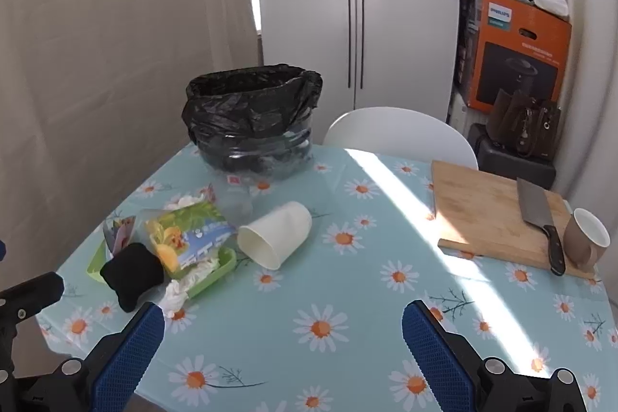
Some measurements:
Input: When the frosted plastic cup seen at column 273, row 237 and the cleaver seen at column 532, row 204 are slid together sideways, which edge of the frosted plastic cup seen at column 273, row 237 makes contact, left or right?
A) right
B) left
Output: A) right
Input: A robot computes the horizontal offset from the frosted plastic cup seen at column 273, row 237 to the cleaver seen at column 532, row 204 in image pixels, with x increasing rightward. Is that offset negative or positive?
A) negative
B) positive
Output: B) positive
